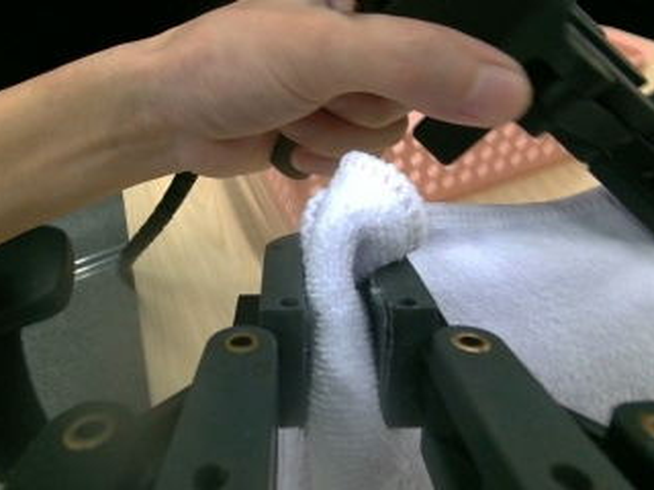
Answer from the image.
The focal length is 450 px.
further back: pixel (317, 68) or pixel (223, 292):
pixel (223, 292)
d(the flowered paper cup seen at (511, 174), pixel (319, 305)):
flowered paper cup not found
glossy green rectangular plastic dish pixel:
not visible
